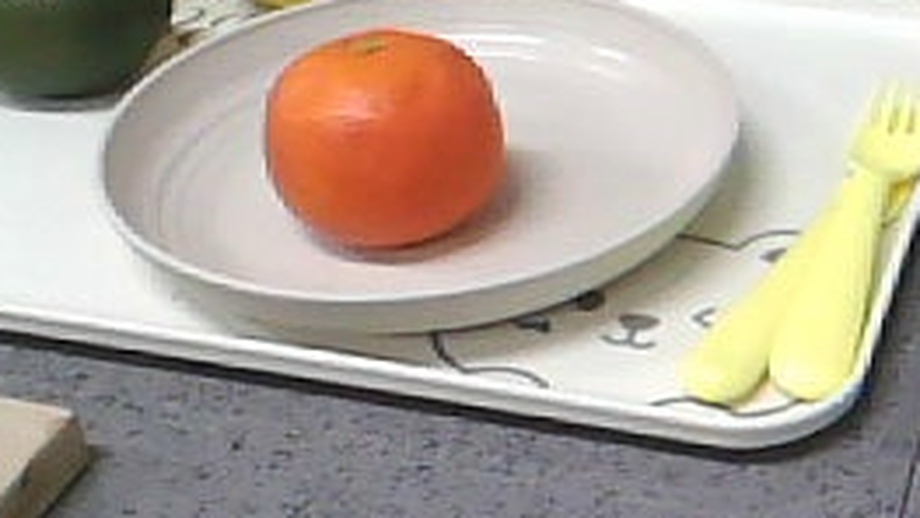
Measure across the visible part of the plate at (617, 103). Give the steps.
True size ≈ 19.5 cm
Edges: (104, 193), (740, 122)
Apparent size = √((740 − 104)² + (193 − 122)²) = 640 px
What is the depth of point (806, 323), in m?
0.477
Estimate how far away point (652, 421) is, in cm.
44.2
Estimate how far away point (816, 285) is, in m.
0.491
